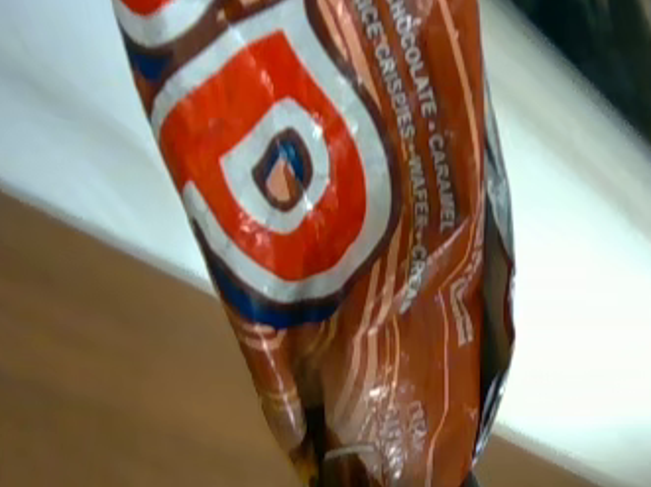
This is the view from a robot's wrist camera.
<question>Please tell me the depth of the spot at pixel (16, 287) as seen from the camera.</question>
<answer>about 0.563 m</answer>
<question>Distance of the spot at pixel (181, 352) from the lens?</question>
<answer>about 0.625 m</answer>
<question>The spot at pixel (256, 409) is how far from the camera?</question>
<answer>about 0.643 m</answer>
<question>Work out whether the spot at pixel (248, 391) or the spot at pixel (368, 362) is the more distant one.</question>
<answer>the spot at pixel (248, 391)</answer>
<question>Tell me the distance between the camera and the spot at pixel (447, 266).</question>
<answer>about 0.071 m</answer>
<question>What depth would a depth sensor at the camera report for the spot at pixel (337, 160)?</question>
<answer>about 0.067 m</answer>
